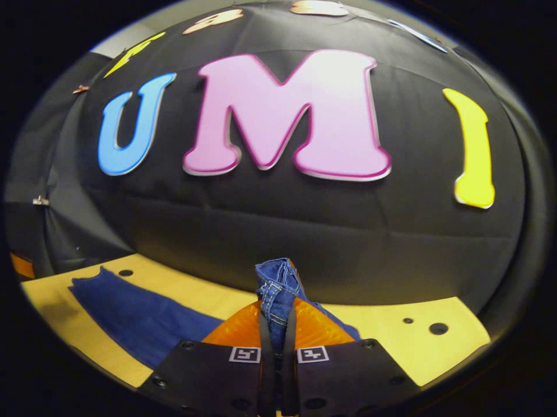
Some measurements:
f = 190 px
Point (x=318, y=159) lies at roughly 31cm from the camera.
The camera is separated from point (x=303, y=119) by 30cm.
The range from the camera to point (x=261, y=204) is 35cm.
For point (x=151, y=273) versus point (x=394, y=215), the deeper object is point (x=151, y=273).
